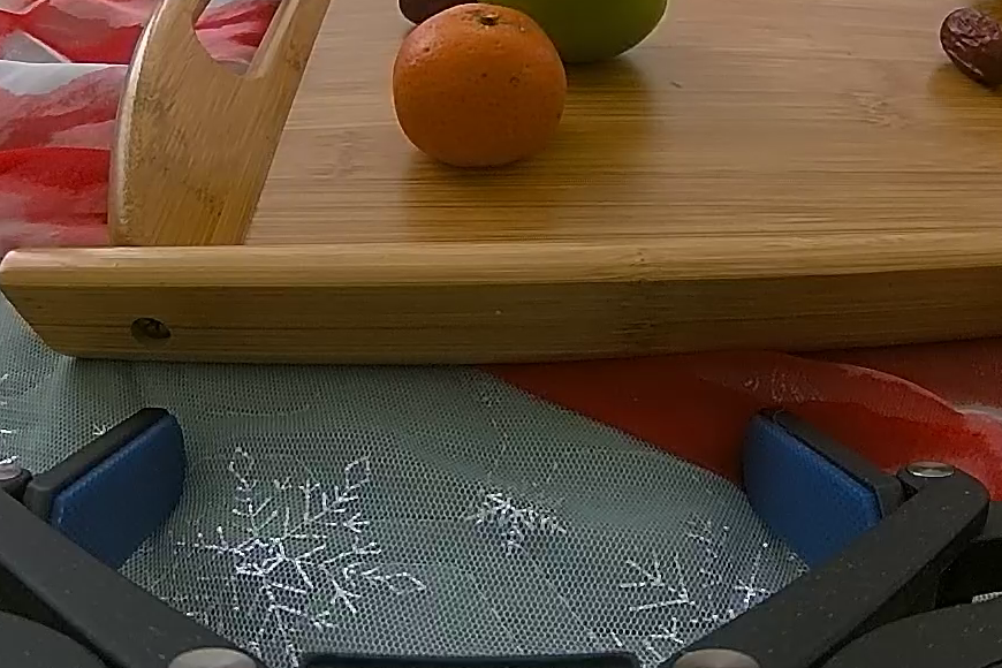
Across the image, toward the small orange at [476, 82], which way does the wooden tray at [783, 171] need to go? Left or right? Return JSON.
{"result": "left"}
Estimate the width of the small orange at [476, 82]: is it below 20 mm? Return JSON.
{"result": false}
